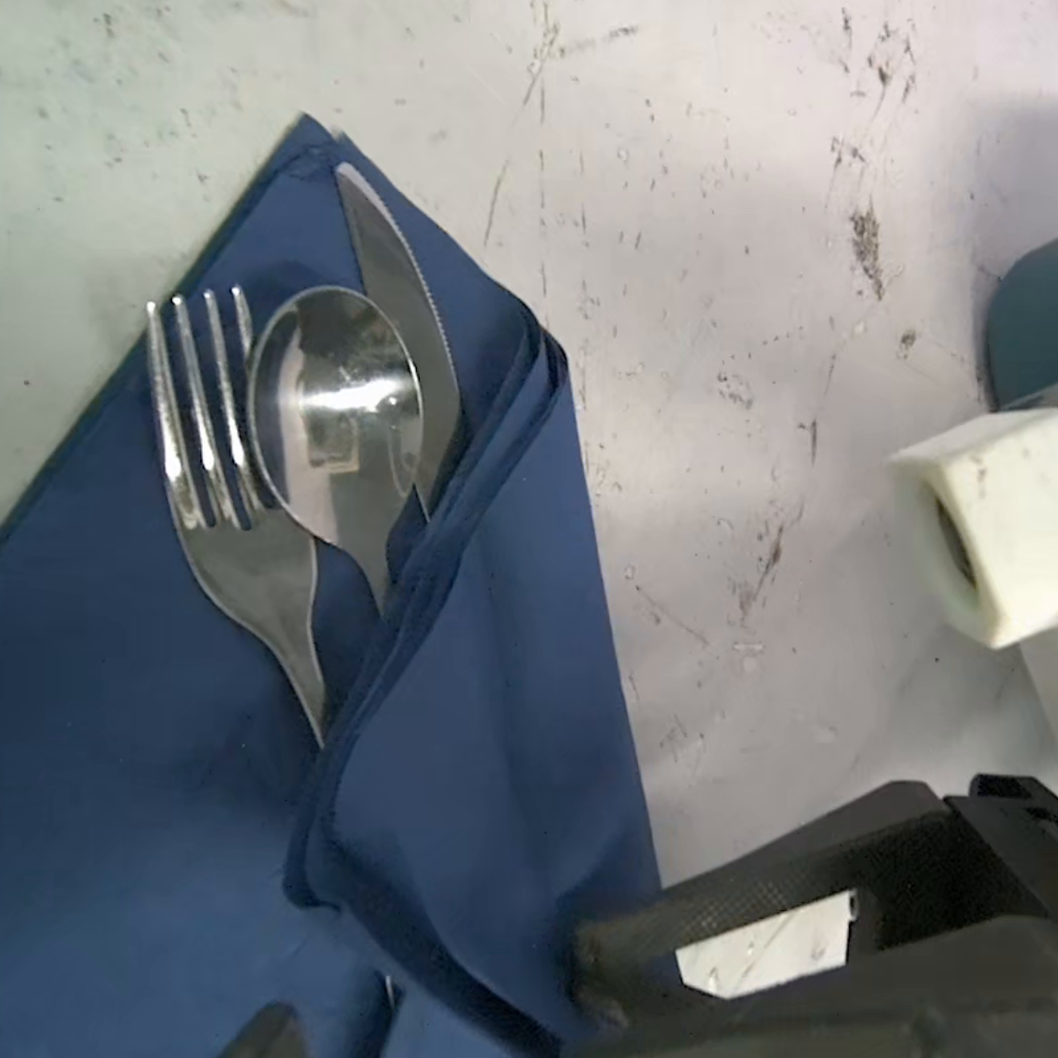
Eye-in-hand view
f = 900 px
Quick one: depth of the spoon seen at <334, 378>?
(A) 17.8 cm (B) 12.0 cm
A
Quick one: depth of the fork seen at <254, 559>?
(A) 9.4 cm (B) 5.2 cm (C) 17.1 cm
C
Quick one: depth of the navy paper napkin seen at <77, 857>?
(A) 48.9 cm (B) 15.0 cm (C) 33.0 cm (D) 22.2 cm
B
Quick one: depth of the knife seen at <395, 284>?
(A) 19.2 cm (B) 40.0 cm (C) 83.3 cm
A
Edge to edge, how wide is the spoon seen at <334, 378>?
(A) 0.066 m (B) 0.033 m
B
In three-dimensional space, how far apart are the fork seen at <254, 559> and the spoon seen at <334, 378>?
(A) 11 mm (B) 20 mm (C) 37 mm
C
